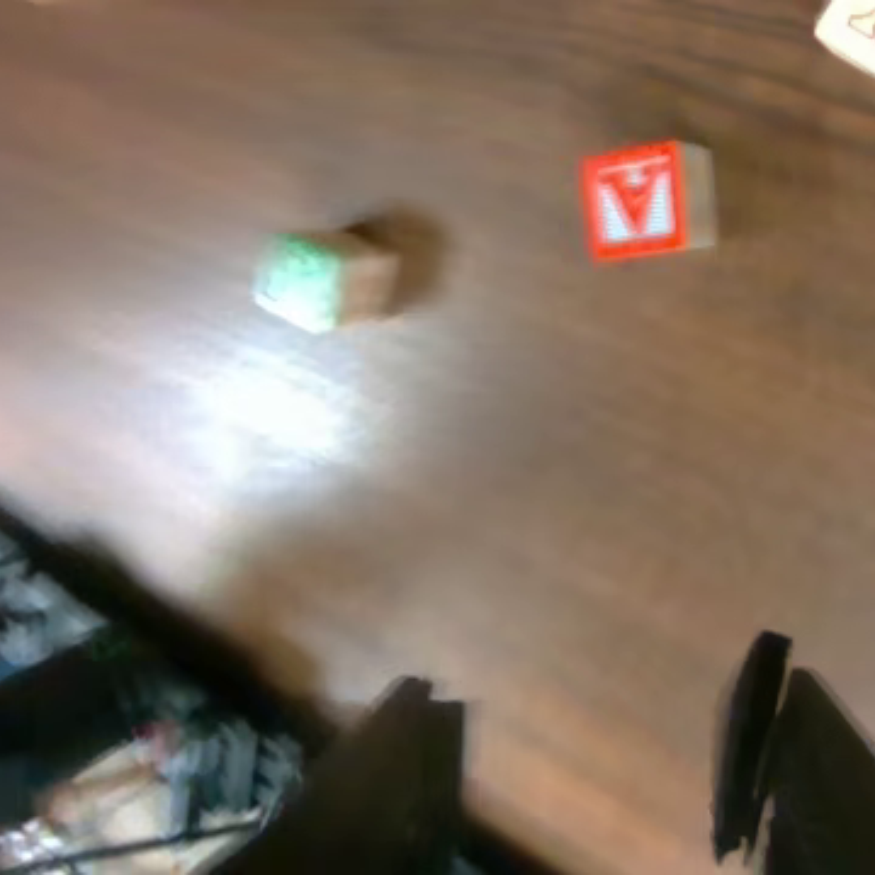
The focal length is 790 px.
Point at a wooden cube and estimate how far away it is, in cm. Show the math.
Pixel: (647, 183)
Edges: (584, 207), (712, 191)
Size in pixels = √((712 - 584)² + (207 - 191)²) = 129 px
Actual size ≈ 3.9 cm
Depth = focal length × actual size / size in pixels = 790 × 3.9 / 129 = 23.9 cm
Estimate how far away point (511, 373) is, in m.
0.303
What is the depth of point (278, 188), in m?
0.336
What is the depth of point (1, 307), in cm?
45.3
